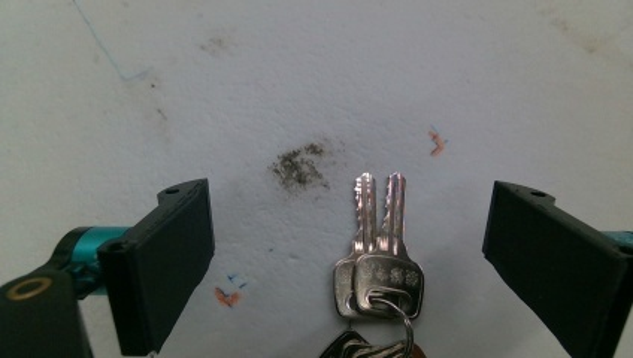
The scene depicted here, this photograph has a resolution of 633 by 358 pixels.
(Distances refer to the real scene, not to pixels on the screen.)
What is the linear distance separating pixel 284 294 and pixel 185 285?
0.04 m

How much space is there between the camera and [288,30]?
0.501 ft

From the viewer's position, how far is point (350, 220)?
0.396ft

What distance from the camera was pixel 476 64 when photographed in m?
0.15

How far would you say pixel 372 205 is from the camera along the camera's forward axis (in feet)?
0.40

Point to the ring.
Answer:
[409, 334]

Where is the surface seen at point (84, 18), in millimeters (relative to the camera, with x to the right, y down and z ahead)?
(-113, -78, 156)

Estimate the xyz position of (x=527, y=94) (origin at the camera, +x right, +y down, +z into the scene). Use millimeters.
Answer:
(92, -37, 141)

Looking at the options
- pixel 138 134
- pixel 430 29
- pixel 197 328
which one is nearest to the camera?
pixel 197 328

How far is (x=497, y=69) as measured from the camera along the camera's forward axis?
14.5 cm

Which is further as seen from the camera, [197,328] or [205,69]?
[205,69]

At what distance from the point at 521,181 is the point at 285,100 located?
101 mm

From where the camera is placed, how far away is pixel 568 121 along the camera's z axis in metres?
0.14

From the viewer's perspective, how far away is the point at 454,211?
0.12m

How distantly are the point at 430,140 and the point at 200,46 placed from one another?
11.1 centimetres

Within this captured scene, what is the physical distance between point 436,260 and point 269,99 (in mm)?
92

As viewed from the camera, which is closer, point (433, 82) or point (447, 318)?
point (447, 318)

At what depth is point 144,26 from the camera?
0.506 feet
